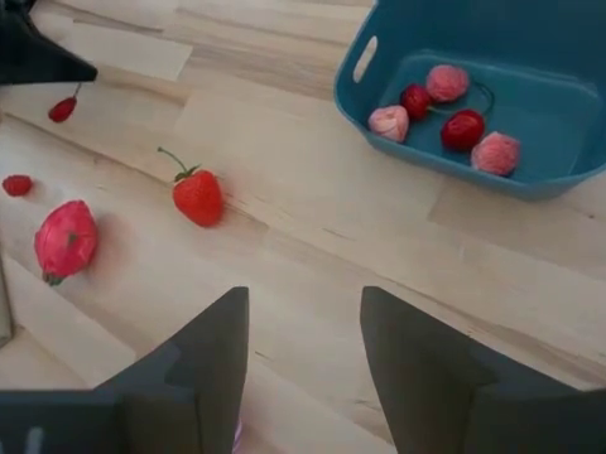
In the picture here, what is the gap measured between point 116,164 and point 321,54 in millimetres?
219

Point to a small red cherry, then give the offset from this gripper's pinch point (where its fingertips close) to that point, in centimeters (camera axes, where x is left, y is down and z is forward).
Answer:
(65, 109), offset (27.0, -15.2, 33.1)

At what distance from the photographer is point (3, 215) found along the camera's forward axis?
16.89 inches

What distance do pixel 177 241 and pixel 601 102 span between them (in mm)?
309

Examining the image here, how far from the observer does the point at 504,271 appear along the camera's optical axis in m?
0.255

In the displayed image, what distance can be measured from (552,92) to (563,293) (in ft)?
0.416

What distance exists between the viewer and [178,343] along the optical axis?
0.070 metres

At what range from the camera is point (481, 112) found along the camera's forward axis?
0.930ft

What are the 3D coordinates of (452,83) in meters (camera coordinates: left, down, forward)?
(-0.098, -0.095, 0.278)

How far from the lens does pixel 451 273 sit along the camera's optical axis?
10.39 inches

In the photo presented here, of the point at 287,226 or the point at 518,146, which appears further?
the point at 287,226

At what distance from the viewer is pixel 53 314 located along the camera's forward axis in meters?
0.364

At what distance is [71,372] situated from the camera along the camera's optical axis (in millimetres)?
339

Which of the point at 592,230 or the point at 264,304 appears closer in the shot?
the point at 592,230

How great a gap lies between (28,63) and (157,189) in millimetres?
150

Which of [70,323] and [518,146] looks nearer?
[518,146]

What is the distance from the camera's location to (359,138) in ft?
1.019

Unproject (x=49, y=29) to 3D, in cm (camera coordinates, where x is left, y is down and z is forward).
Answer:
(31.9, -25.0, 49.1)
